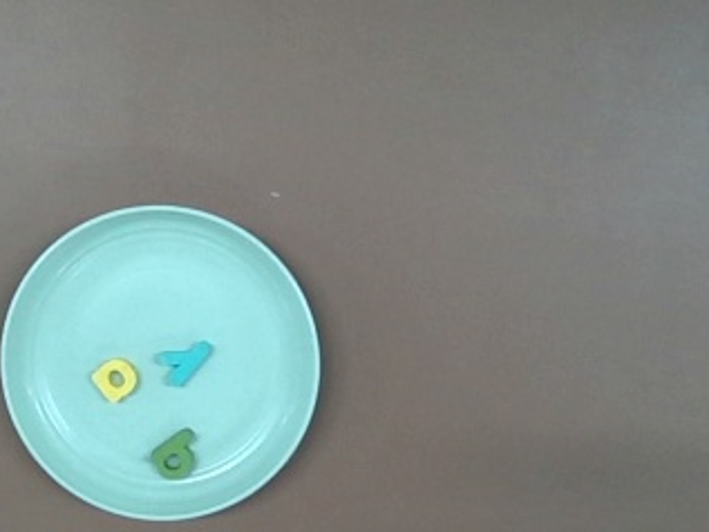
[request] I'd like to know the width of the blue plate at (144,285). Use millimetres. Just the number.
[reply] 198
